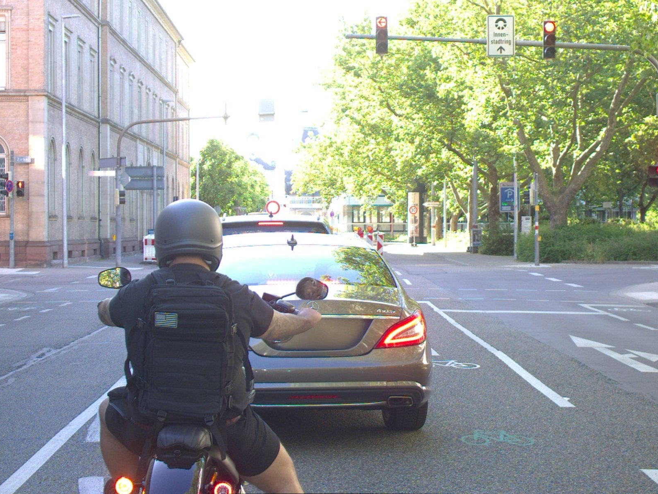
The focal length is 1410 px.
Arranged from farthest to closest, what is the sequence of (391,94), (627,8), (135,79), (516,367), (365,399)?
1. (391,94)
2. (135,79)
3. (627,8)
4. (516,367)
5. (365,399)

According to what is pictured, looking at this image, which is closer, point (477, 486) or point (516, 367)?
point (477, 486)

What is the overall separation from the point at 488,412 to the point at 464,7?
42.7 m

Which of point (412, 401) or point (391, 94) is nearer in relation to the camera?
point (412, 401)

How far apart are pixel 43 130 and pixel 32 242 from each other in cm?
382

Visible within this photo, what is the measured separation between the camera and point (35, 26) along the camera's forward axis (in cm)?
4821

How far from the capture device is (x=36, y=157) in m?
48.0

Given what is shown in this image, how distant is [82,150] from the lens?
5366 centimetres

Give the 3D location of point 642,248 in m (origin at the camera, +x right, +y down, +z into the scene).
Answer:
(11.66, 0.04, 52.39)

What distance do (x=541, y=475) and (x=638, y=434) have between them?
202 cm

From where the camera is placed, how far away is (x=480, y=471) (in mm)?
8667

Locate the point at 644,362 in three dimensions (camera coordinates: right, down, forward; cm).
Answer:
(356, 129, 1594)

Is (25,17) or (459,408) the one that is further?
(25,17)

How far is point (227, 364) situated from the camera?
4892mm

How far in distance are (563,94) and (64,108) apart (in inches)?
716

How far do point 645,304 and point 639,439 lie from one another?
18.0 m

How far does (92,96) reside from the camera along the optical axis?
5654 cm

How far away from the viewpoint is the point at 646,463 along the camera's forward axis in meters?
9.15

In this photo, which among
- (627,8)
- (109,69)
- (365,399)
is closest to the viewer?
(365,399)

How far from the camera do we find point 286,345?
17.5 ft

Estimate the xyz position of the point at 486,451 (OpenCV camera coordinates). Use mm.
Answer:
(1064, 1374, 9538)

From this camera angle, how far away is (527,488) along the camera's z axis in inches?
326

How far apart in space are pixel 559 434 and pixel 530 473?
5.28 ft
